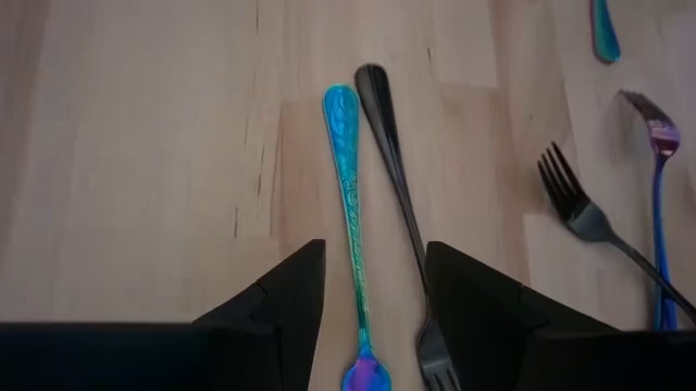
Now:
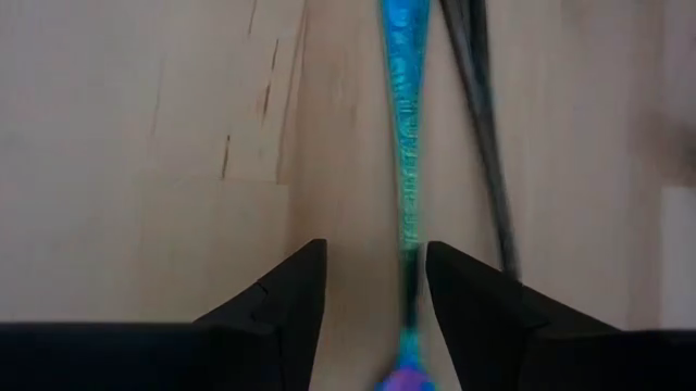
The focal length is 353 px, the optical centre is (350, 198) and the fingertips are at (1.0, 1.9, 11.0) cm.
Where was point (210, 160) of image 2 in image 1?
[226, 226]
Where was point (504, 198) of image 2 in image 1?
[419, 239]
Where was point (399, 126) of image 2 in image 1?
[346, 197]
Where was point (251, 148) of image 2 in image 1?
[252, 215]
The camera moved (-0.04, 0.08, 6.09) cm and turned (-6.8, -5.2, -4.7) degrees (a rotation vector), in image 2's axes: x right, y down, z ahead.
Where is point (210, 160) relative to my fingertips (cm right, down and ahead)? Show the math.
In image 1: (226, 226)
Lens distortion: small
Corrected for the turn = (226, 226) rotated by (6.8, 5.2, 4.7) degrees = (261, 175)
Shift in x = 261 - 210 = 51 px
Pixels from centre = 261 - 350 = -89 px
Depth = (focal length · move right - pixels from centre · move ahead) / shift = (353 · (-0.04) - (-89) · 6.09) / 51 = (-14.12 - (-542.01)) / 51 = 527.89 / 51 = 10.4 cm
Right of the camera = (x - centre x) · depth / focal length = (210 - 350) · 10.4 / 353 = -4.1 cm
Down from the camera = (y - centre y) · depth / focal length = (160 - 198) · 10.4 / 353 = -1.1 cm
Offset = (right, down, depth) - fingertips = (-4.1, -1.1, 10.4) - (1.0, 1.9, 11.0) = (-5.1, -3.0, -0.6) cm
Is that point where the fingertips would close? no
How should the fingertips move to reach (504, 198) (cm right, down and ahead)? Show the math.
In image 1: (419, 239)
Lens distortion: small
Corrected for the turn = (419, 239) rotated by (6.8, 5.2, 4.7) degrees = (450, 204)
Shift in x = 450 - 504 = -54 px
Pixels from centre = 450 - 350 = 100 px
Depth = (focal length · move right - pixels from centre · move ahead) / shift = (353 · (-0.04) - 100 · 6.09) / (-54) = (-14.12 - 609) / (-54) = -623.12 / (-54) = 11.5 cm
Right of the camera = (x - centre x) · depth / focal length = (504 - 350) · 11.5 / 353 = 5.0 cm
Down from the camera = (y - centre y) · depth / focal length = (198 - 198) · 11.5 / 353 = 0.0 cm
Offset = (right, down, depth) - fingertips = (5.0, 0.0, 11.5) - (1.0, 1.9, 11.0) = (4.0, -1.9, 0.5) cm
Is that point where the fingertips would close? maybe
